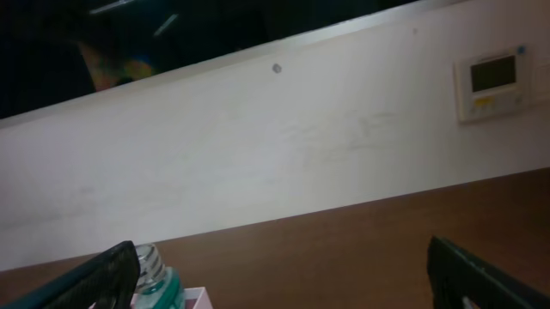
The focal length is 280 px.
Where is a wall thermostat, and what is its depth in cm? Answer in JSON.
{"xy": [491, 75], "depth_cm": 51.8}
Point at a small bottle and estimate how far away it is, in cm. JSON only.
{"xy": [159, 290], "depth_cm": 27.0}
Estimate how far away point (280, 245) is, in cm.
55.1
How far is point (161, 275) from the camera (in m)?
0.275
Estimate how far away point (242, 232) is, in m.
0.643
